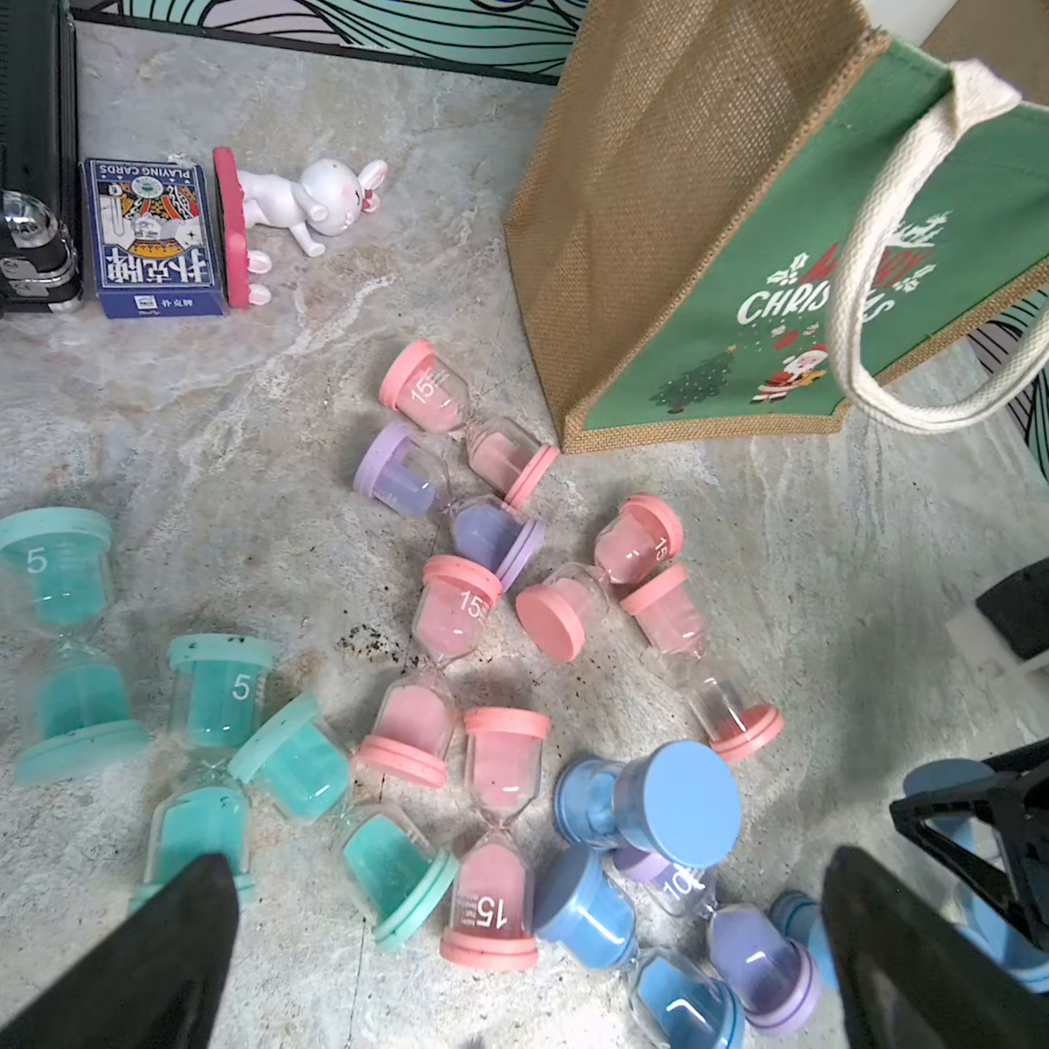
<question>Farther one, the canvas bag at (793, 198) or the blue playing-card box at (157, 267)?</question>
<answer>The blue playing-card box.</answer>
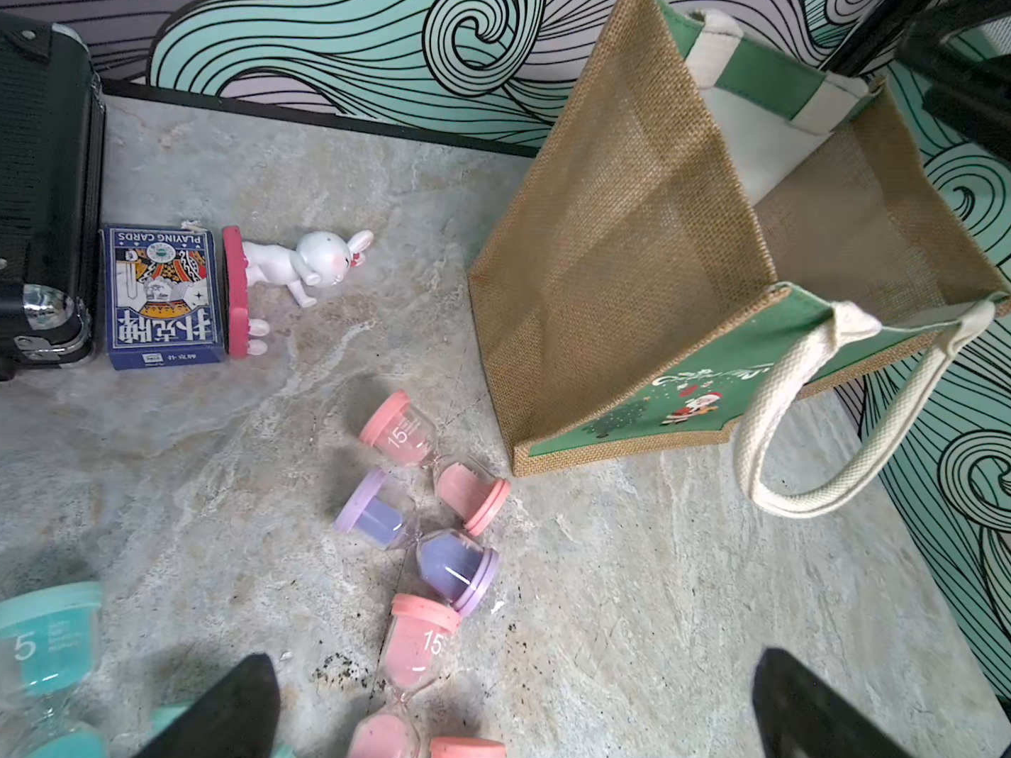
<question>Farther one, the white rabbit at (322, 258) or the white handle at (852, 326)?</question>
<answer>The white rabbit.</answer>
